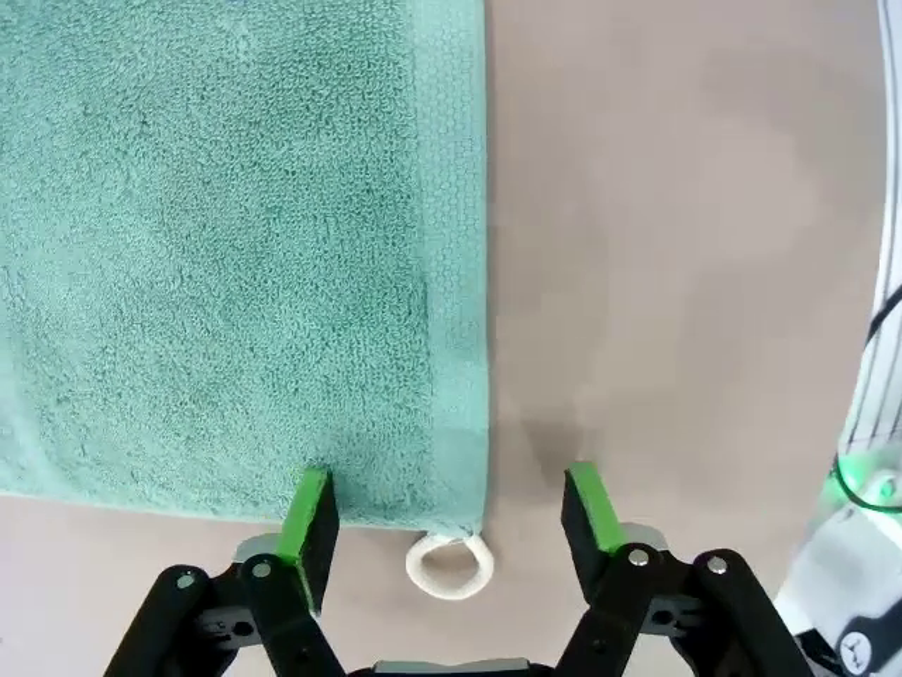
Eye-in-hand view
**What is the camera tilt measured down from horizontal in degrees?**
Around 70 deg

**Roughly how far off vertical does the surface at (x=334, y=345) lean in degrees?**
Around 89 deg

